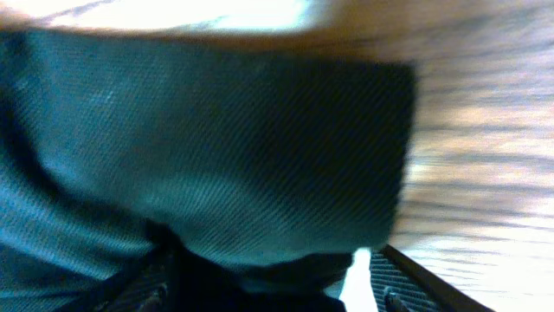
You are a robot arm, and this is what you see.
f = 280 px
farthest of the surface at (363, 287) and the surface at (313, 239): the surface at (363, 287)
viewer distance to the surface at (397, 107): 6.2 centimeters
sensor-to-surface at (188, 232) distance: 8.6 centimeters
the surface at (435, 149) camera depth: 6.8 centimeters
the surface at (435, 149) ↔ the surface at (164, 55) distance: 6.9 centimeters
